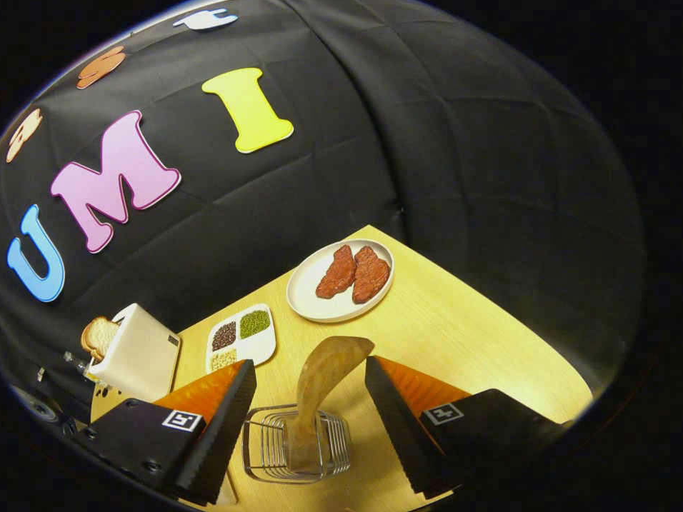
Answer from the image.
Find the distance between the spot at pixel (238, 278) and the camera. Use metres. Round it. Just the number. 0.60
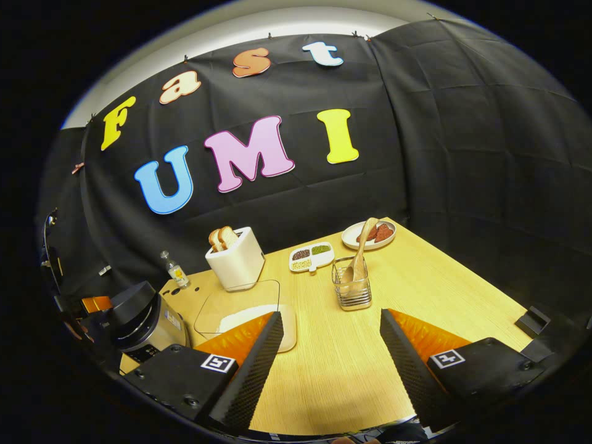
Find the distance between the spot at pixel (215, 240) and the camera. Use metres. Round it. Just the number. 0.60
